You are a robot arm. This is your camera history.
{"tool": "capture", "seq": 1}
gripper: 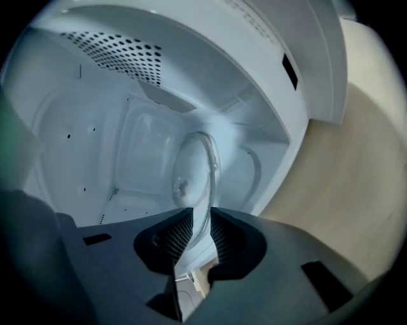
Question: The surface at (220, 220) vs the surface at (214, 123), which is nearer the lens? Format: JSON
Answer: {"value": "surface at (220, 220)"}

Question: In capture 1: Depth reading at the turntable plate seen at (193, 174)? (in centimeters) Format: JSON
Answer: {"value_cm": 19.0}

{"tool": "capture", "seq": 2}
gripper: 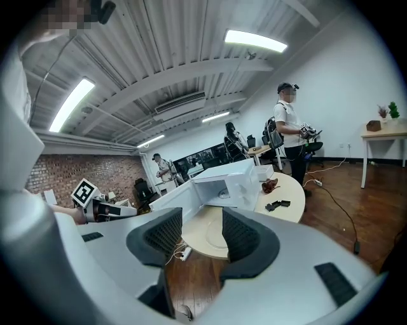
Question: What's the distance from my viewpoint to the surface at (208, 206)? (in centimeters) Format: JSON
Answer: {"value_cm": 74.4}

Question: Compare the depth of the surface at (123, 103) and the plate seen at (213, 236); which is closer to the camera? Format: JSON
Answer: {"value": "plate seen at (213, 236)"}

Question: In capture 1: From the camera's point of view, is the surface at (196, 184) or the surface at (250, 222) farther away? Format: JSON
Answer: {"value": "surface at (196, 184)"}

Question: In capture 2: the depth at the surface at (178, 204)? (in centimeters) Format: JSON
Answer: {"value_cm": 63.1}

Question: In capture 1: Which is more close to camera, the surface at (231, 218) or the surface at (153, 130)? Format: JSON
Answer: {"value": "surface at (231, 218)"}

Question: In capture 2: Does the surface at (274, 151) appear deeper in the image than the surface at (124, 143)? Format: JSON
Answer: {"value": false}

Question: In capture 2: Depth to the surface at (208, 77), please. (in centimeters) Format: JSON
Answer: {"value_cm": 205.1}

